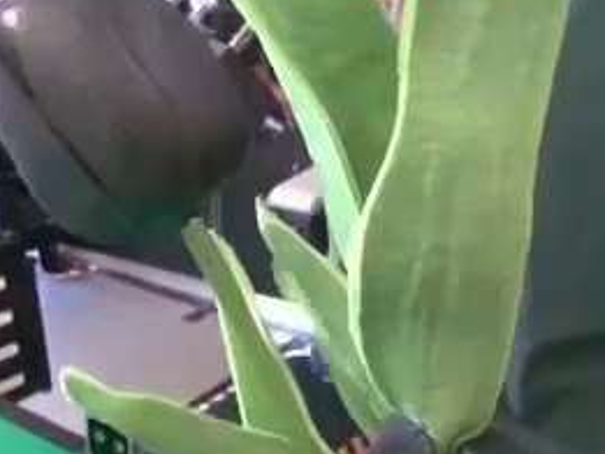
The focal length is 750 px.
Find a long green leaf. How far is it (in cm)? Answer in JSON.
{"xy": [436, 258], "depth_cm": 10.0}
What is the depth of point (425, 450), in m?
0.091
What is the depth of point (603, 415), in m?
0.663
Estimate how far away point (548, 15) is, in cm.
9.2
